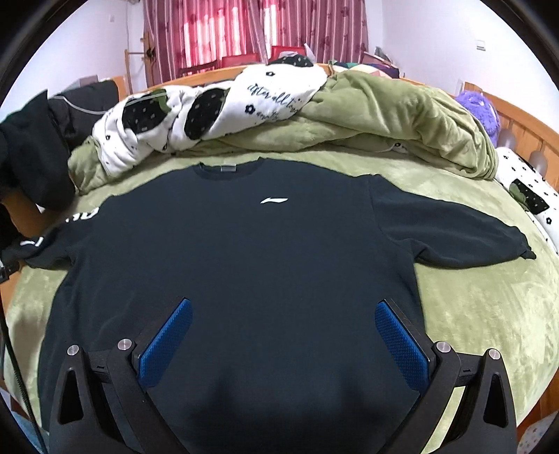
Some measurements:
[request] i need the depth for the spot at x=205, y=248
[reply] 29.8 centimetres
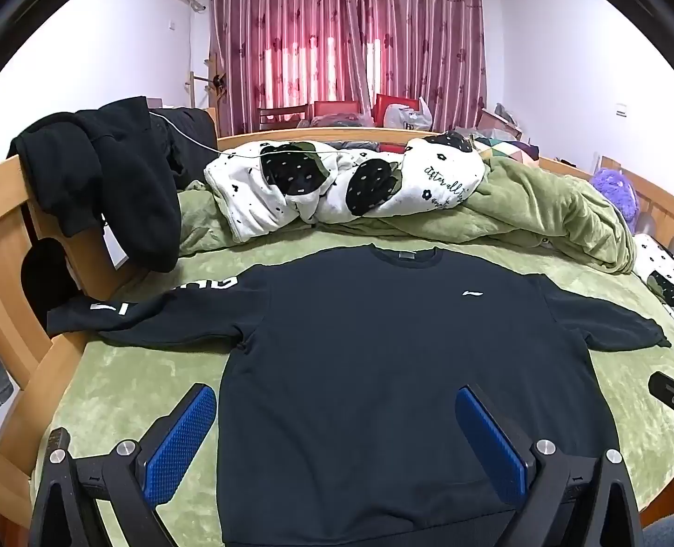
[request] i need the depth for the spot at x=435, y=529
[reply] 17.0 centimetres
